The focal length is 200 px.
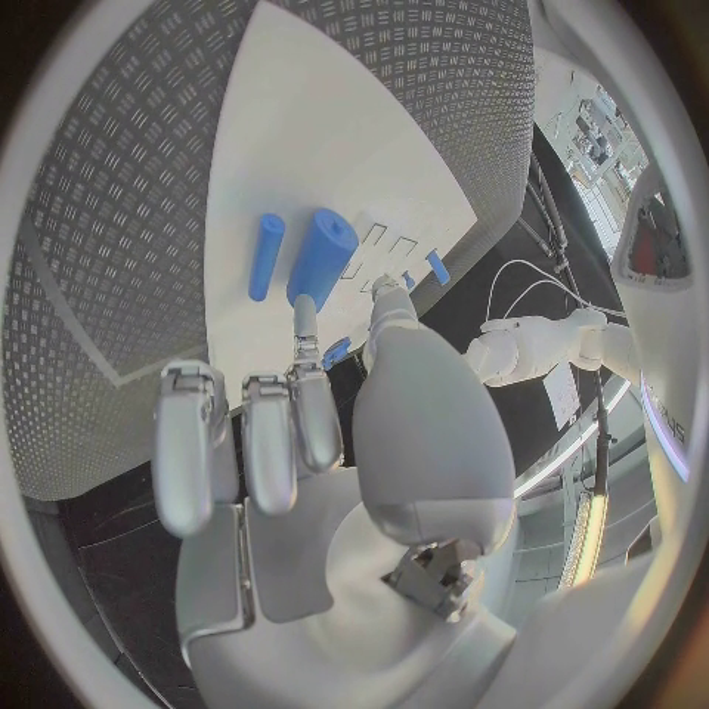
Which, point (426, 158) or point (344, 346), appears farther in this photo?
point (344, 346)

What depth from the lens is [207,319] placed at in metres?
0.128

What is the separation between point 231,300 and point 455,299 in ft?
2.814

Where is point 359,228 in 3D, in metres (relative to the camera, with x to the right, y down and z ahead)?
(0.009, -0.080, 0.147)

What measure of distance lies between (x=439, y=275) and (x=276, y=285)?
22.2 cm

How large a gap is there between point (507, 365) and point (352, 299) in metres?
0.313

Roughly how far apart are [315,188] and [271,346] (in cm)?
15.9

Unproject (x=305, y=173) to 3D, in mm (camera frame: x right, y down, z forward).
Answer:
(-23, -79, 91)

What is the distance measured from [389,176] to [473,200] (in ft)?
0.628

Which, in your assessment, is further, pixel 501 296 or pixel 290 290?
pixel 501 296

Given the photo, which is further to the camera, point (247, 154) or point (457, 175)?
point (457, 175)

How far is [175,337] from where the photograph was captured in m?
0.123

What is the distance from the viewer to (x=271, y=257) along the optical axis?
0.106 m

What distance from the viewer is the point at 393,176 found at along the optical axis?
12.5 centimetres

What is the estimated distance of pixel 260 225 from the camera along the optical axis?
0.093 m

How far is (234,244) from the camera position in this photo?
0.323 ft

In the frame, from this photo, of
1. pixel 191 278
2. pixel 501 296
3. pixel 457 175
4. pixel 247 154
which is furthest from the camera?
pixel 501 296

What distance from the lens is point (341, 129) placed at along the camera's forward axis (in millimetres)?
79

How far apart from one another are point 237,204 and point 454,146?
0.592 ft

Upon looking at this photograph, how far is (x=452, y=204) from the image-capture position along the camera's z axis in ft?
0.657

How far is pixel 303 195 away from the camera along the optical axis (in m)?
0.102

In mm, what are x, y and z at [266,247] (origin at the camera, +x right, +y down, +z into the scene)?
(-45, -47, 99)

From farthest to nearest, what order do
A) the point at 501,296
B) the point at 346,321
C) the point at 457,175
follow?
the point at 501,296
the point at 346,321
the point at 457,175
